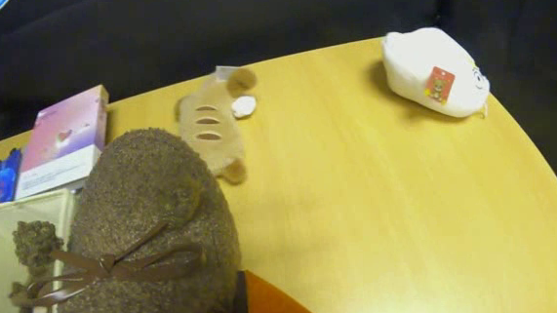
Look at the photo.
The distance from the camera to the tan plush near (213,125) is 17.9 inches.
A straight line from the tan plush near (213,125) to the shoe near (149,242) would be 14.0 inches long.
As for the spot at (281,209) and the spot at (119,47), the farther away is the spot at (119,47).
